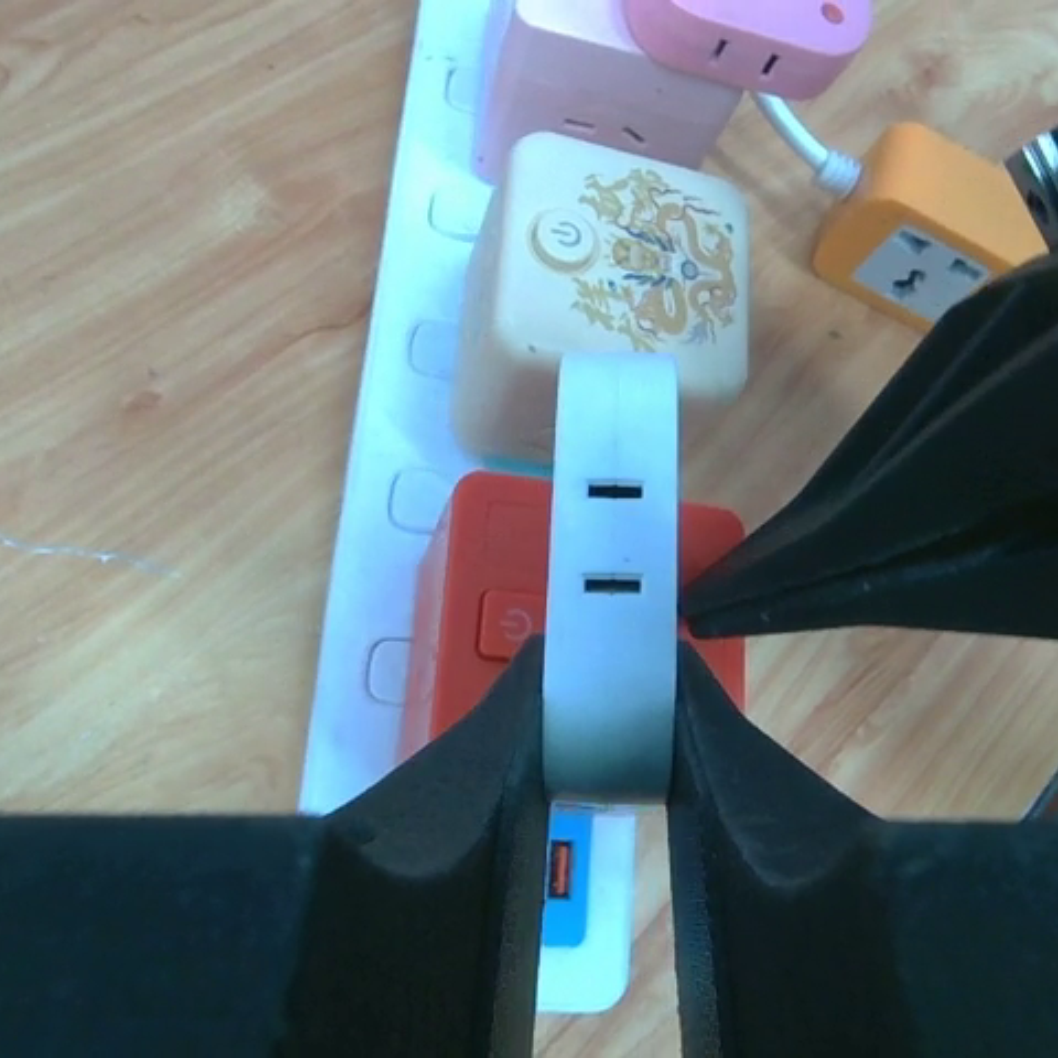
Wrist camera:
Is the beige cube at (609, 258) positioned nearer to the camera than the white strip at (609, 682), or farther away from it? Answer with closer or farther. farther
To land on the beige cube at (609, 258), should the white strip move up or down on screen? up
Is the white strip narrower than 3.1 cm or not? Reply YES or NO. YES
